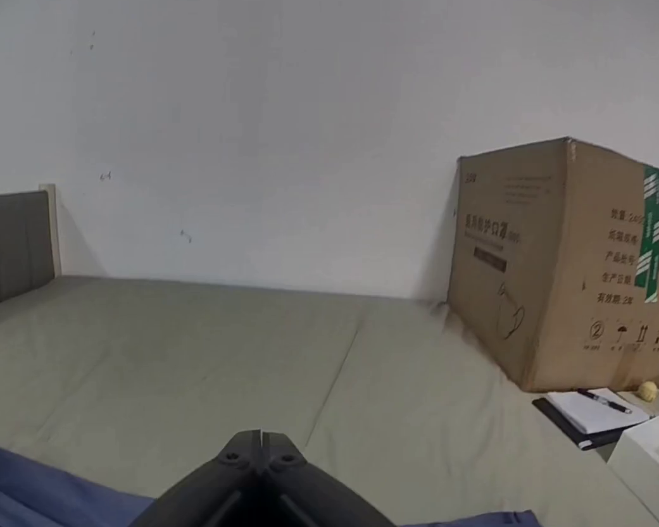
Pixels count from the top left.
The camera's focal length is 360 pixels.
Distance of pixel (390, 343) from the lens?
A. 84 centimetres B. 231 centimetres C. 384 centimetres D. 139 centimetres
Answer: A
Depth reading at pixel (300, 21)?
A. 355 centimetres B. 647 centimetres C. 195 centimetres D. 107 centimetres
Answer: D
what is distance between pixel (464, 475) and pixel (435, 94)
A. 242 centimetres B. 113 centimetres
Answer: B
